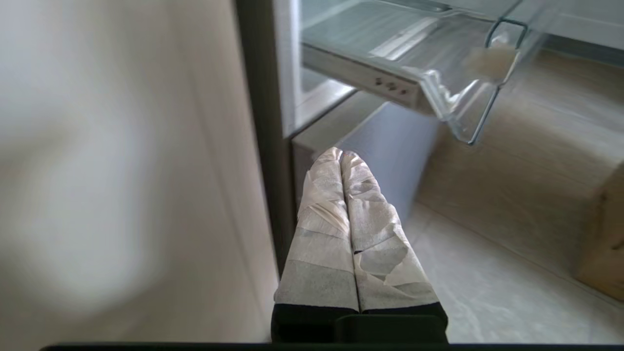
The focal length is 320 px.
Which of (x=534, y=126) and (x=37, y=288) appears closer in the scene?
(x=37, y=288)

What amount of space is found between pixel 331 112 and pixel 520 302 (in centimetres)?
106.0

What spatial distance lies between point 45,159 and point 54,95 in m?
0.050

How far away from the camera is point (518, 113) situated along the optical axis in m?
1.889

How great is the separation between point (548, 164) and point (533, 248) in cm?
56.9

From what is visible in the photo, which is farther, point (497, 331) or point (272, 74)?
point (497, 331)

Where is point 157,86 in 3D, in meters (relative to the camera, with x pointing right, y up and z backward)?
(-0.138, 0.082, -0.287)

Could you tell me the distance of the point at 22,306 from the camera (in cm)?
27.9

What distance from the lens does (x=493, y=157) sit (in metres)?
1.628

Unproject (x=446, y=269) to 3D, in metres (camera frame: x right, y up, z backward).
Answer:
(0.505, -0.343, -1.197)

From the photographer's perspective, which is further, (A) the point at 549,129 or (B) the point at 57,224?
(A) the point at 549,129

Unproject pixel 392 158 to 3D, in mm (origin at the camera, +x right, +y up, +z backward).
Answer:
(181, 44, -719)

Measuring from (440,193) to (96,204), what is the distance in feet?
4.626

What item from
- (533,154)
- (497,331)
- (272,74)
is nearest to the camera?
(272,74)

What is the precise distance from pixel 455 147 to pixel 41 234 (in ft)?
5.681

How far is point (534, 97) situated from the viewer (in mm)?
2001

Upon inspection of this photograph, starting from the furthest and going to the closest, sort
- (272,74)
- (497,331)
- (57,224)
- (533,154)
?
(533,154)
(497,331)
(272,74)
(57,224)

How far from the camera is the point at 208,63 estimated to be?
321 millimetres

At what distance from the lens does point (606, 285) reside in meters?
1.101

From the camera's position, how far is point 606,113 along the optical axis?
185.9cm

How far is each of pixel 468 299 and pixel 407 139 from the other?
71.5 cm

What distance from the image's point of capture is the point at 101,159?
0.275 meters

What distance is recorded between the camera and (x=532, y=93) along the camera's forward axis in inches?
79.86
